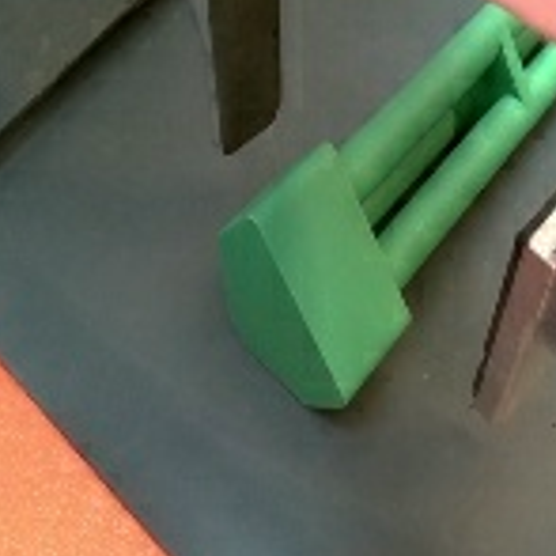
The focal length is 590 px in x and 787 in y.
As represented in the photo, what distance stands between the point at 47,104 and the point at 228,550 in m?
0.145

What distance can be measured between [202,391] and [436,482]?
0.063 meters

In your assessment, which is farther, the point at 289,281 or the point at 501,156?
the point at 501,156

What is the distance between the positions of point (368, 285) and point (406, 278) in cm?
2.1

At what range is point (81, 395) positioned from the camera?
0.160 m

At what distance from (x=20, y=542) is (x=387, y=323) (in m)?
0.087

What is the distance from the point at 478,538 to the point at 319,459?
0.132 ft

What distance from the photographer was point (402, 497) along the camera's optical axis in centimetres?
13.7

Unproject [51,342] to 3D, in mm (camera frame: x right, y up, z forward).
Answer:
(-63, -14, 170)

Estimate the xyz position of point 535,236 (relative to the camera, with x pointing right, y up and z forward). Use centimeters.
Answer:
(4.2, 0.5, 9.5)

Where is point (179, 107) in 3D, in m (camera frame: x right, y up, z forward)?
(-0.034, 0.044, 0.217)

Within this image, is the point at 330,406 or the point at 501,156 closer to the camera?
the point at 330,406

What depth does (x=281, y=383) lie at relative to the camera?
0.156 metres

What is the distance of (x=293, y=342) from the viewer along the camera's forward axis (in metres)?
0.139

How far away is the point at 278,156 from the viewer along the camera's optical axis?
20.0 centimetres

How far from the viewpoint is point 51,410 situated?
15.8 cm

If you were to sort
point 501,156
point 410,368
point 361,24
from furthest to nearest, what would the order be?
point 361,24 → point 501,156 → point 410,368

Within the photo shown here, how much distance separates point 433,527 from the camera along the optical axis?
0.133 meters

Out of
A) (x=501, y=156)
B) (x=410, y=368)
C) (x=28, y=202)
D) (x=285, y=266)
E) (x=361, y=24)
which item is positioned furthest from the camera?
(x=361, y=24)

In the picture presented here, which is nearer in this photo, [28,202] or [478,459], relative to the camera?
[478,459]

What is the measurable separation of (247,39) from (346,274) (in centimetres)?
5.1

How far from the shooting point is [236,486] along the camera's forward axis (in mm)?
143

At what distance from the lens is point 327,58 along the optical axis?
0.225 metres
